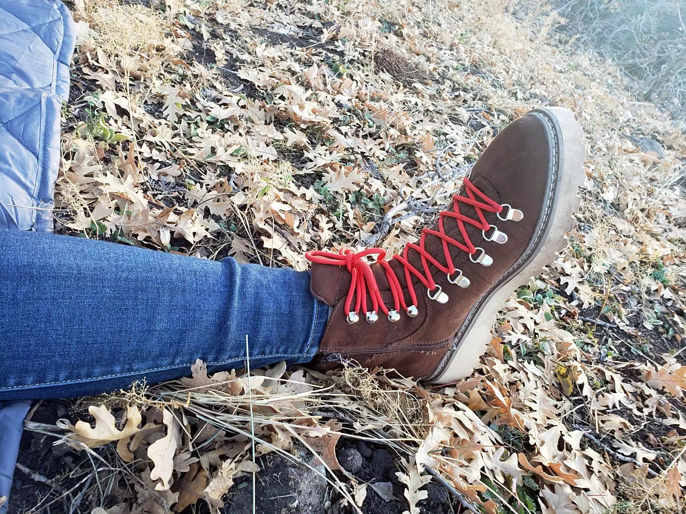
Prompt: Not the length, the width: how wide is the brown leather boot @ (457, 258)? Roughly is fine. Spell it out.
Response: Ten centimetres.

Prompt: Figure out the length of the boot tongue @ (340, 277). Roughly is fine. Spell it out.
Response: Twenty centimetres.

Prompt: Which would be longer on a tape measure, the suede upper @ (438, 321) or the boot sole @ (531, 255)?
Response: The suede upper.

Prompt: Next: overall length of the brown leather boot @ (457, 258). Roughly is fine. Spell it out.
Response: Thirty-two centimetres.

